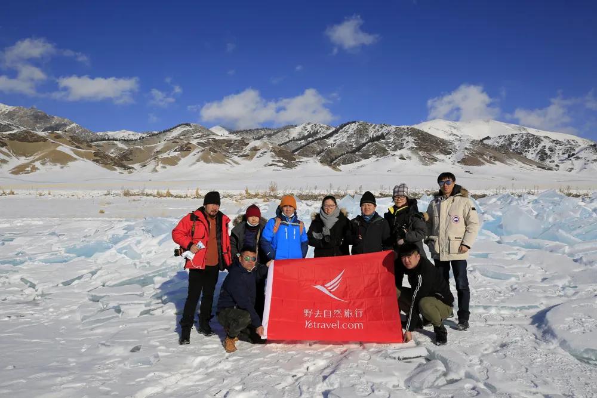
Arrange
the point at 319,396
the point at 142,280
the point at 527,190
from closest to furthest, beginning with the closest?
the point at 319,396, the point at 142,280, the point at 527,190

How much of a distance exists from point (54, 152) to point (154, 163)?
56.6 ft

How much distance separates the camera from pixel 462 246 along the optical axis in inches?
174

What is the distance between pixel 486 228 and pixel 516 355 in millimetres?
6204

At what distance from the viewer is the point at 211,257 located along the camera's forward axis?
456 centimetres

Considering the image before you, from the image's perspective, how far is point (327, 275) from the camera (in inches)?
179

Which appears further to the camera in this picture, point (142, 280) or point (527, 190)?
point (527, 190)

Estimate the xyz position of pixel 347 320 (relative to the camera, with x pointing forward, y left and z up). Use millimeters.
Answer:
(4223, -541, -1355)

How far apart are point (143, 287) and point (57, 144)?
8332 centimetres

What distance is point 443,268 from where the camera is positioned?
466cm

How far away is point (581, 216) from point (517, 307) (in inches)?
242

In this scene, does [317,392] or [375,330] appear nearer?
[317,392]

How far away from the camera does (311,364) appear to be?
3.68 metres

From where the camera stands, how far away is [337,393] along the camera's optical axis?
3111 mm

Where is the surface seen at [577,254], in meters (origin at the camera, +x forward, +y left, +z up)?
(6.95, -5.11, -1.02)

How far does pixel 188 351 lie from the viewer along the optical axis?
4090mm

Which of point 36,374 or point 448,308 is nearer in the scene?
point 36,374

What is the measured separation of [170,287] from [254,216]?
269cm

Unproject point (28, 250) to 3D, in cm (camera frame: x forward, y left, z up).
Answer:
(834, 593, -114)

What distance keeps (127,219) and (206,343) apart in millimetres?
10147

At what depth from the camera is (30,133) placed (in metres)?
77.2

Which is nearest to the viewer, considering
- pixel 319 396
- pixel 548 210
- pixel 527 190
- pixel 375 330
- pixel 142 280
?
pixel 319 396

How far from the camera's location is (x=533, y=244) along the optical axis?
26.0 feet
